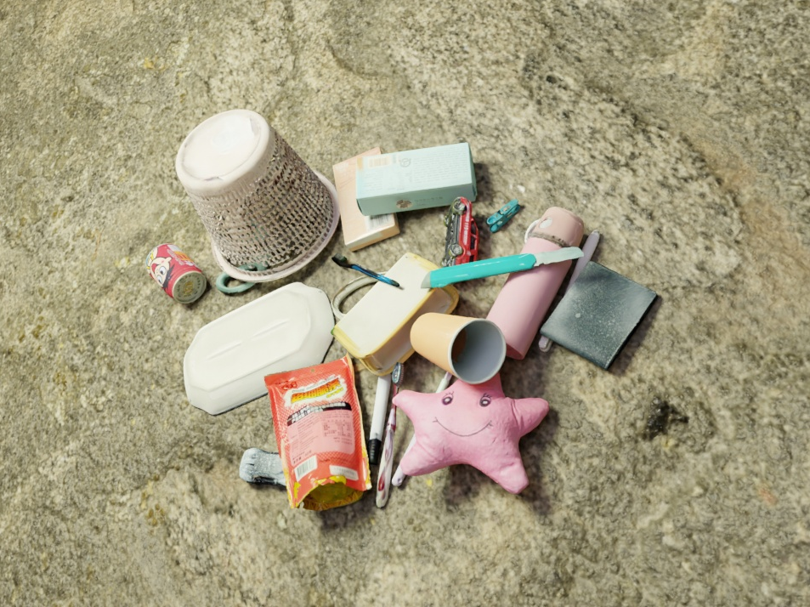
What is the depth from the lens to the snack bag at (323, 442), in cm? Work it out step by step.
Edge pixels: (307, 366), (333, 507)
True span across the view ~ 19.2 cm
Apparent span = sqrt((333 - 307)**2 + (507 - 366)**2) = 143 px
Focal length ~ 780 px
Distance = focal length * true span / apparent span = 780 * 19.2 / 143 = 104.7 cm
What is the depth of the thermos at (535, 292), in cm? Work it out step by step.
Edge pixels: (573, 213), (507, 355)
True span across the view ~ 20.3 cm
Apparent span = sqrt((573 - 507)**2 + (355 - 213)**2) = 157 px
Distance = focal length * true span / apparent span = 780 * 20.3 / 157 = 100.9 cm
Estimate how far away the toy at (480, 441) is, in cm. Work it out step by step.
Edge pixels: (393, 402), (548, 403)
True span across the view ~ 19.0 cm
Apparent span = sqrt((548 - 393)**2 + (403 - 402)**2) = 155 px
Distance = focal length * true span / apparent span = 780 * 19.0 / 155 = 95.6 cm
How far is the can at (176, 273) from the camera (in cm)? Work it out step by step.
Edge pixels: (153, 248), (198, 298)
True span across the view ~ 11.1 cm
Apparent span = sqrt((198 - 153)**2 + (298 - 248)**2) = 67 px
Distance = focal length * true span / apparent span = 780 * 11.1 / 67 = 129.2 cm
